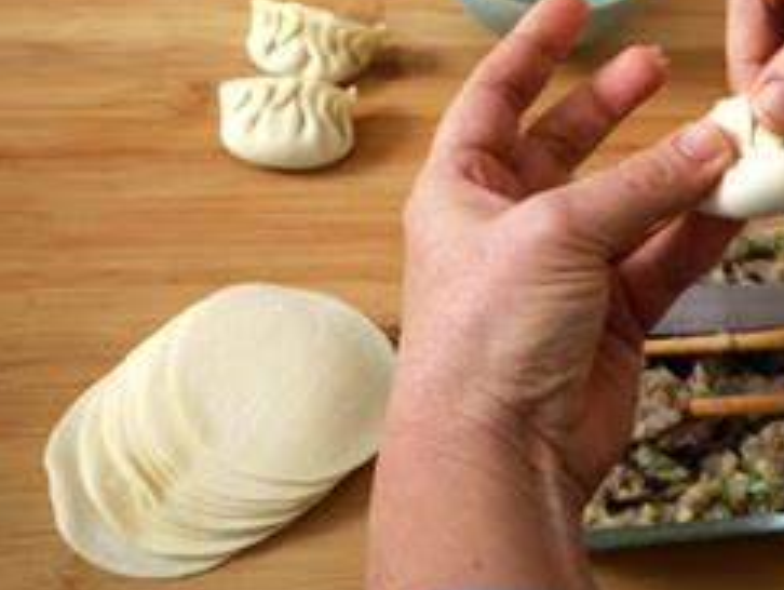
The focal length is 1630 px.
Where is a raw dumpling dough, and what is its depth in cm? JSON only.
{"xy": [218, 429], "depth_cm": 64.6}
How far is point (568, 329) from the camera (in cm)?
53.3
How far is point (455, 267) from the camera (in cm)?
54.4
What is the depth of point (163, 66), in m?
0.768
